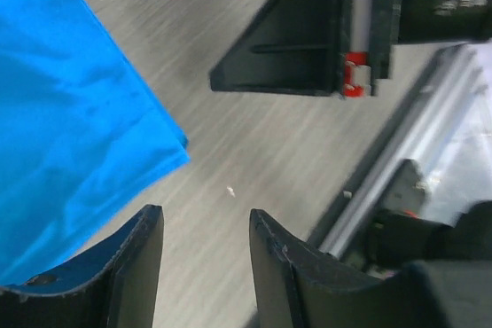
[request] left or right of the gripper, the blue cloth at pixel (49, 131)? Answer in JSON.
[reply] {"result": "left"}
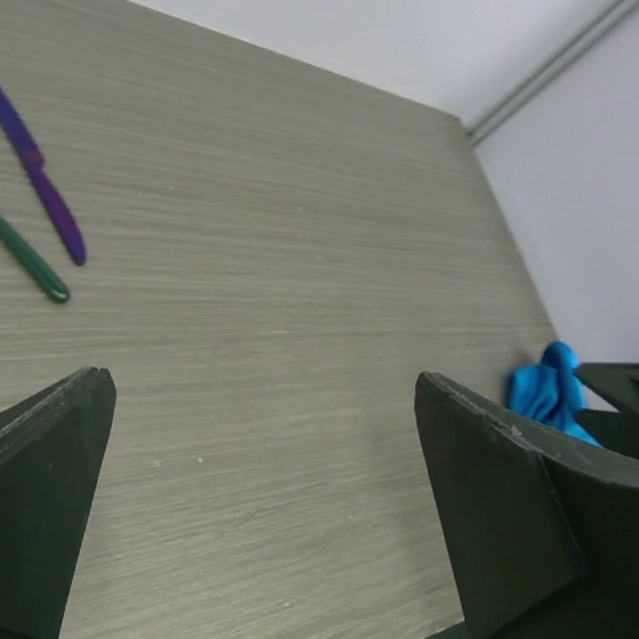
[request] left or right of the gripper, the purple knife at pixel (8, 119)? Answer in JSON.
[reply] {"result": "left"}
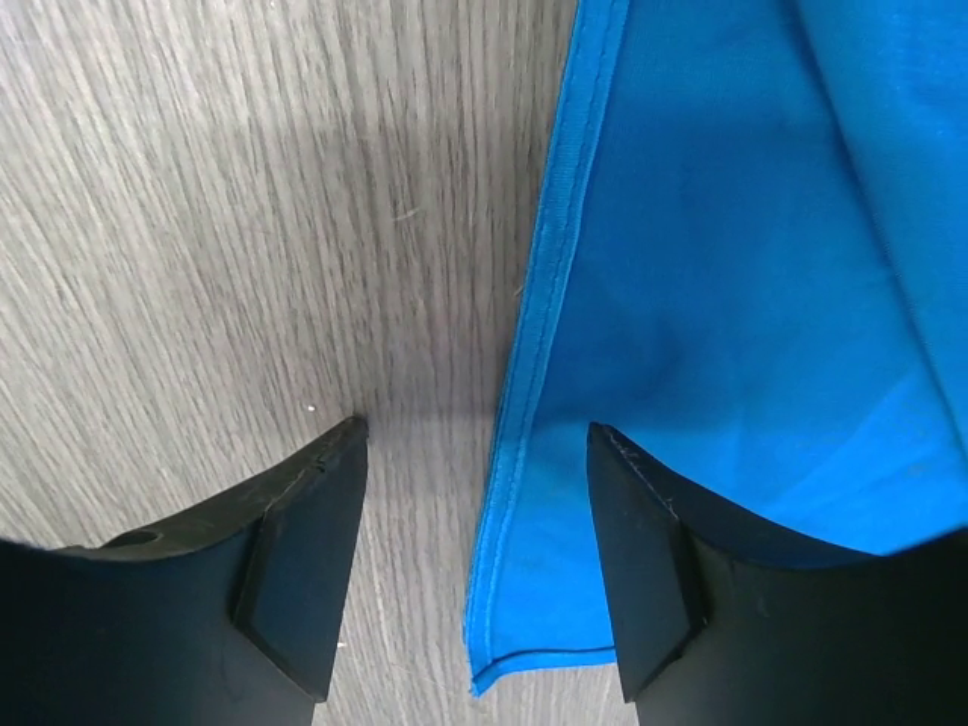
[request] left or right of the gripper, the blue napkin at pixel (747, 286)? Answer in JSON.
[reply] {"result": "right"}
